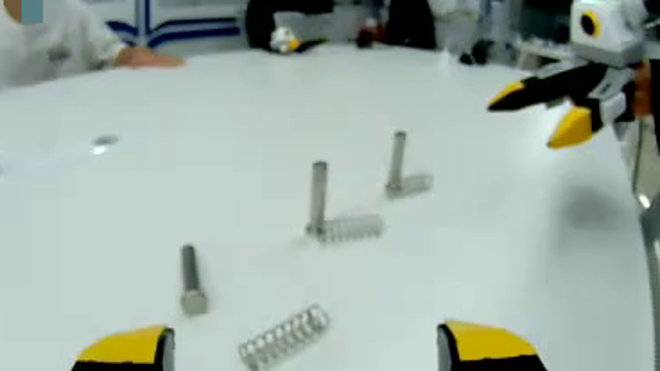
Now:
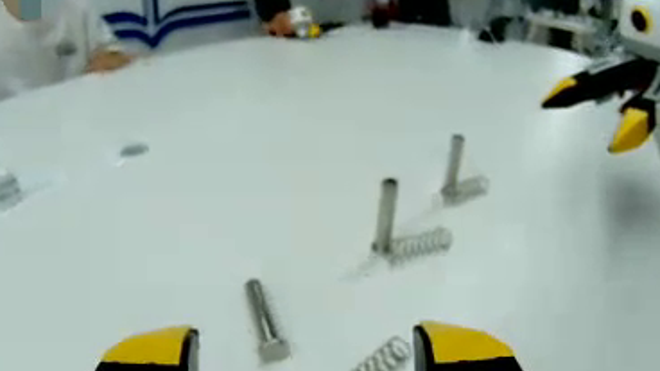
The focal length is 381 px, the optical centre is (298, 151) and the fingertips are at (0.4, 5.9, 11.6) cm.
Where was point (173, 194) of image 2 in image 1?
[137, 178]
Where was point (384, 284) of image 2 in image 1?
[314, 260]
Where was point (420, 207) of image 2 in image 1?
[362, 198]
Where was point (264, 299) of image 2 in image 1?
[195, 262]
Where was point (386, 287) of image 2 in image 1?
[315, 263]
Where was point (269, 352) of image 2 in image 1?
[191, 304]
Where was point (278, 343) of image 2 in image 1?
[201, 298]
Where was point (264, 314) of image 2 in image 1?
[193, 274]
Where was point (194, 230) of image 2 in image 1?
[150, 207]
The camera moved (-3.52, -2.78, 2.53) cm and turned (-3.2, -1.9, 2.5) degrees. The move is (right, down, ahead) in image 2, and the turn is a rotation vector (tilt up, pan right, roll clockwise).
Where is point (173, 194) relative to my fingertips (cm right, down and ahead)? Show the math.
Same point in image 1: (137, 178)
Lens distortion: small
Corrected for the turn = (137, 178) rotated by (3.2, 1.9, -2.5) degrees = (153, 163)
Disparity in y = 163 − 194 = -31 px
Pixels from centre = 163 − 151 = 12 px
Depth = (focal length × move down − pixels from centre × move ahead) / disparity = (381 × (-2.78) − 12 × 2.53) / (-31) = (-1059.18 − 30.36) / (-31) = -1089.54 / (-31) = 35.1 cm
Right of the camera ≈ -12.1 cm
Down from the camera ≈ 4.1 cm
Offset = (right, down, depth) − fingertips = (-12.1, 4.1, 35.1) − (0.4, 5.9, 11.6) = (-12.5, -1.8, 23.5) cm
If I closed now, would that point be between the fingertips? no
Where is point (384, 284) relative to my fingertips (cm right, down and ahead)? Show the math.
Same point in image 1: (314, 260)
Lens distortion: too large to triangulate
Estimated depth ≈ 23.9 cm
Right of the camera ≈ 5.7 cm
Down from the camera ≈ 8.9 cm
Offset = (right, down, depth) − fingertips = (5.7, 8.9, 23.9) − (0.4, 5.9, 11.6) = (5.3, 3.0, 12.3) cm
If I closed now, would that point be between the fingertips? no
